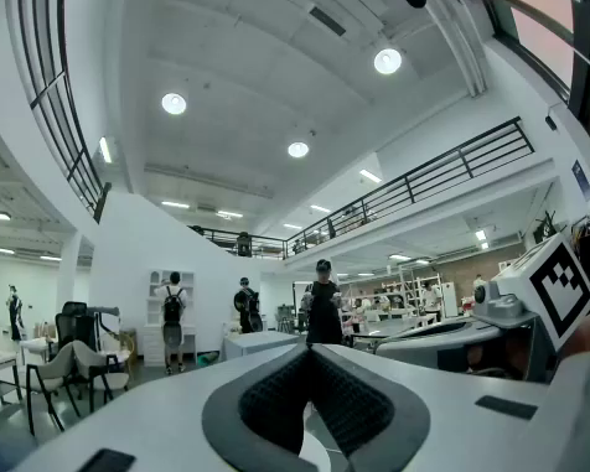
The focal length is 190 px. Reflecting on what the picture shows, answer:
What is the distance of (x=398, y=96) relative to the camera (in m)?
4.229

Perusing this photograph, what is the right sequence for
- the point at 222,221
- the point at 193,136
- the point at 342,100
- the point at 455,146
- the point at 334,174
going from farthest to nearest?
1. the point at 222,221
2. the point at 334,174
3. the point at 193,136
4. the point at 342,100
5. the point at 455,146

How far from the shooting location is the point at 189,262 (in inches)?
167.50

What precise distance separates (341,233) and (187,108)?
6.048 m

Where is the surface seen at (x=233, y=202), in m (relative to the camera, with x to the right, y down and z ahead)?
(-3.005, -1.662, 9.050)

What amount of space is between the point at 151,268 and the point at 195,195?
5.365 metres

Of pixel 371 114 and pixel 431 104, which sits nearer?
pixel 431 104

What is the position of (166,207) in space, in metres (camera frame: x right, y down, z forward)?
(-6.300, -1.484, 8.367)

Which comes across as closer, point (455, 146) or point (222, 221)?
point (455, 146)

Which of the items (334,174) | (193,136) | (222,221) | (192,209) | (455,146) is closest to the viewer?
(455,146)

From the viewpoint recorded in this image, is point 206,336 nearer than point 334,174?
Yes

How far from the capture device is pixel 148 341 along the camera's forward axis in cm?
283.5

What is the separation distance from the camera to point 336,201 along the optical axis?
9117 mm

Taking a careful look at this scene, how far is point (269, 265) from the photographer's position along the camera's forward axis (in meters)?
6.860

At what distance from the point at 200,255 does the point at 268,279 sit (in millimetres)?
3239

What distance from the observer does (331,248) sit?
232.71 inches

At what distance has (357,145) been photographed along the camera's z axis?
558.6cm

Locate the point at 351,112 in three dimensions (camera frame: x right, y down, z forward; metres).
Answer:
(1.628, -3.747, 5.004)

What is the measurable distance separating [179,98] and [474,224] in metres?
7.590

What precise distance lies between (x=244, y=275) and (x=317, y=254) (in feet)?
8.349

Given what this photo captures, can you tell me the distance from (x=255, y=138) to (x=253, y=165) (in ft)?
4.239

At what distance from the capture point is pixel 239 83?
410.1 centimetres

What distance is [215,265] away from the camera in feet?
15.278
